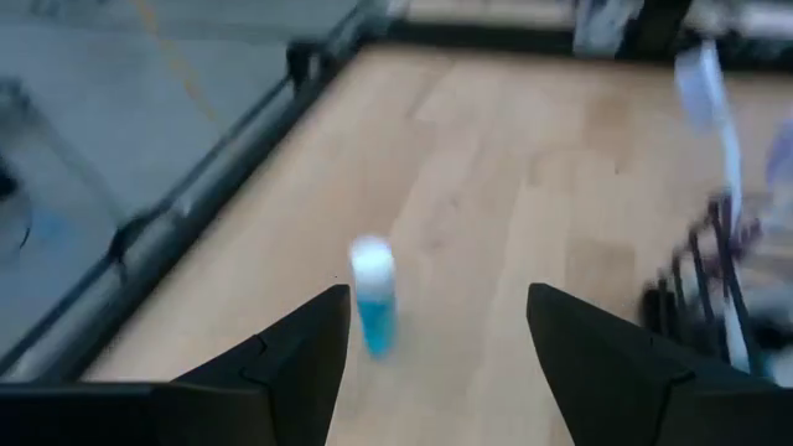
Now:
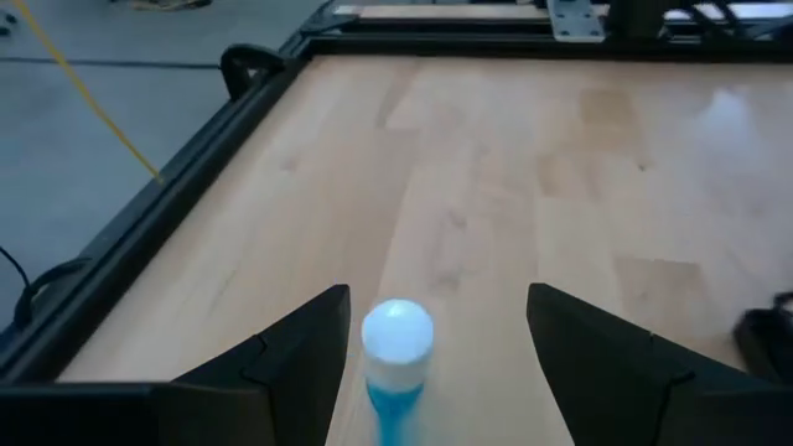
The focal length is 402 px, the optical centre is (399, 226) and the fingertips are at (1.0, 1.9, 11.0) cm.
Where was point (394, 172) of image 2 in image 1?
[411, 160]
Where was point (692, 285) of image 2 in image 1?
[624, 264]
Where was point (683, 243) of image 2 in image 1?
[629, 232]
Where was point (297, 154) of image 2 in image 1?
[338, 141]
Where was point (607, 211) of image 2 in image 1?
[576, 203]
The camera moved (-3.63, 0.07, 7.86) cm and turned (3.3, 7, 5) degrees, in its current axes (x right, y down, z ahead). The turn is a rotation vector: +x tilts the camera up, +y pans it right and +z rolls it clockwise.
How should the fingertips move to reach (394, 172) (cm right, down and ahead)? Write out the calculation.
Match in image 1: (411, 160)
Lens distortion: small
Without the rotation = (411, 160) rotated by (-3.3, -7, -5) degrees = (357, 185)
Shift in x = 357 - 394 = -37 px
Pixels from centre = 357 - 399 = -42 px
Depth = (focal length * move right - pixels from centre * move ahead) / shift = (402 * (-3.63) - (-42) * 7.86) / (-37) = (-1459.26 - (-330.12)) / (-37) = -1129.14 / (-37) = 30.5 cm
Right of the camera = (x - centre x) * depth / focal length = (394 - 399) * 30.5 / 402 = -0.4 cm
Down from the camera = (y - centre y) * depth / focal length = (172 - 226) * 30.5 / 402 = -4.1 cm
From the fingertips = (right, down, depth) - fingertips = (-0.4, -4.1, 30.5) - (1.0, 1.9, 11.0) = (-1.4, -6.0, 19.5) cm
Between the fingers? no
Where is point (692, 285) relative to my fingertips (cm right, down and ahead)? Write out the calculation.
Match in image 1: (624, 264)
Lens distortion: small
Without the rotation = (624, 264) rotated by (-3.3, -7, -5) degrees = (568, 268)
Shift in x = 568 - 692 = -124 px
Pixels from centre = 568 - 399 = 169 px
Depth = (focal length * move right - pixels from centre * move ahead) / shift = (402 * (-3.63) - 169 * 7.86) / (-124) = (-1459.26 - 1328.34) / (-124) = -2787.6 / (-124) = 22.5 cm
Right of the camera ≈ 16.6 cm
Down from the camera ≈ 3.3 cm
From the fingertips = (right, down, depth) - fingertips = (16.6, 3.3, 22.5) - (1.0, 1.9, 11.0) = (15.6, 1.4, 11.5) cm
Between the fingers? no
